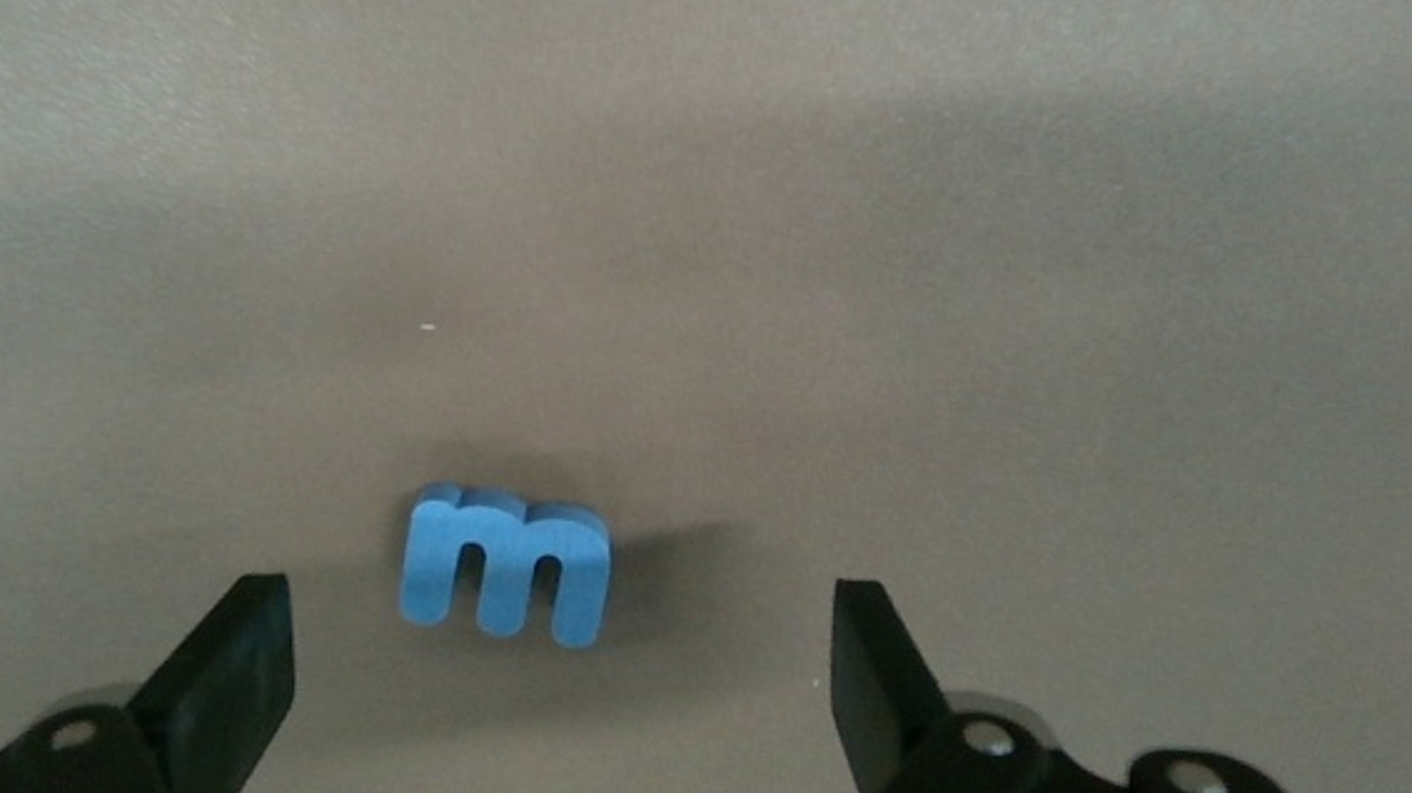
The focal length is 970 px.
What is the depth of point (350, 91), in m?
0.166
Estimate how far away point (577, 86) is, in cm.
16.7
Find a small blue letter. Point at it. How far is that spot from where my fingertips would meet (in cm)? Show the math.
Where the fingertips would meet: pixel (561, 638), depth ≈ 16.4 cm
Small blue letter: pixel (517, 534), depth ≈ 17.0 cm
Ahead = object depth - fingertip depth = 17.0 - 16.4 = 0.6 cm
Right of the fingertips ≈ -0.8 cm
Down from the fingertips ≈ -1.6 cm
Straight-line distance = √(ahead² + right² + down²) = √(0.6² + (-0.8)² + (-1.6)²) = 1.9 cm
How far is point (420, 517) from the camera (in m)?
0.170
